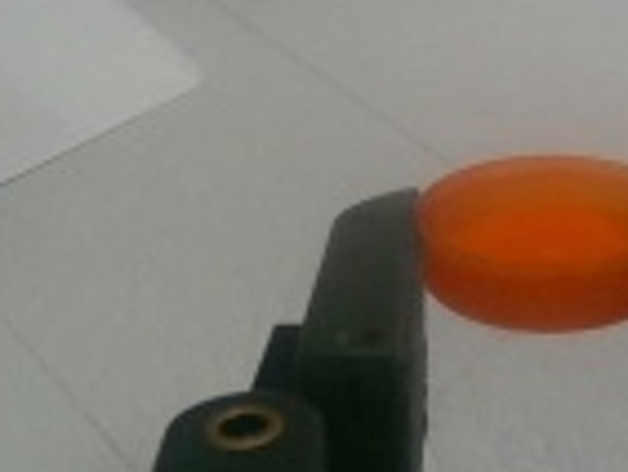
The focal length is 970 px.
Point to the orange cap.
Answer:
(550, 233)

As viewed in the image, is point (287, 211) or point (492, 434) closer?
point (492, 434)

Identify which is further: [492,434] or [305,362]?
[492,434]

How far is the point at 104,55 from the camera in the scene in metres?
0.246

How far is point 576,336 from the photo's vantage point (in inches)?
7.07

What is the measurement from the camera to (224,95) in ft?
0.766

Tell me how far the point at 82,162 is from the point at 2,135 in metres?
0.021

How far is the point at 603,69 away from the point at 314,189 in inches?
3.21

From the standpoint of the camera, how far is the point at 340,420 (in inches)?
2.94

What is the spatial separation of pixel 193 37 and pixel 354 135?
0.180 feet

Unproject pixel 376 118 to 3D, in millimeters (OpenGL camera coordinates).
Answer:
(15, 28, -226)

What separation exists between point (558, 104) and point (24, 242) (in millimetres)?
122

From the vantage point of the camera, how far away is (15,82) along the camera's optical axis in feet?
0.789

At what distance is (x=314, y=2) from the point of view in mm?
258

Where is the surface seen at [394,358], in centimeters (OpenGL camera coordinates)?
(0.6, -0.9, -7.5)

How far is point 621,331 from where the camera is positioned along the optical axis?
0.180m

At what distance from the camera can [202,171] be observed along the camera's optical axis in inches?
8.53
